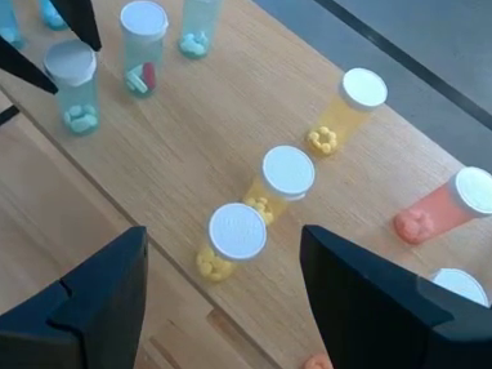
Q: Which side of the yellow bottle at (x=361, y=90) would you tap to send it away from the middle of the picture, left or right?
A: left
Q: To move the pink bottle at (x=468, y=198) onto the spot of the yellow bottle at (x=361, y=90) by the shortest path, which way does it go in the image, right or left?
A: left
